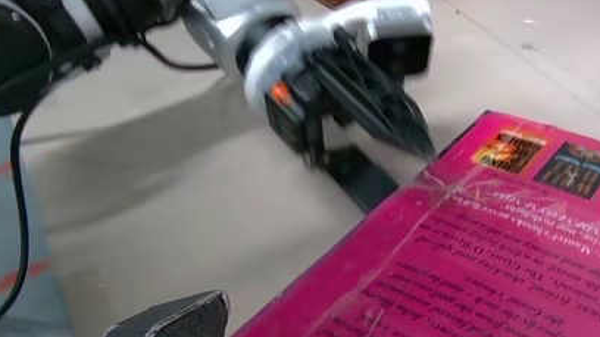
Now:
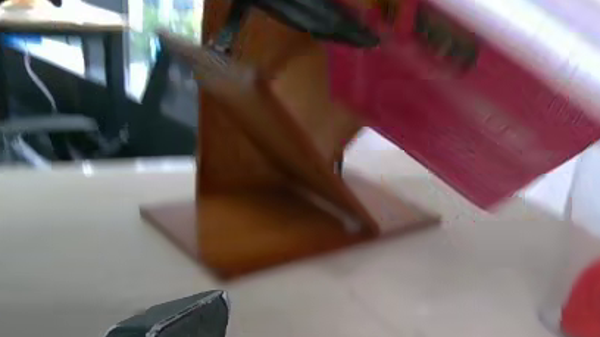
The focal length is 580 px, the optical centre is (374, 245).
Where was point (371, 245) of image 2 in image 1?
out of view
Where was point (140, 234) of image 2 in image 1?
out of view
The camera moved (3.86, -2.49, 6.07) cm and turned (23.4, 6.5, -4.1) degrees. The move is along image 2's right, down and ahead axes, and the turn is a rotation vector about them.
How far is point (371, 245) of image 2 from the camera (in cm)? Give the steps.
Match in image 1: out of view, so can't triangulate
Depth by eye ≈ 58.8 cm
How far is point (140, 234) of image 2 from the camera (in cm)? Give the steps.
Match in image 1: out of view, so can't triangulate
Depth by eye ≈ 54.3 cm
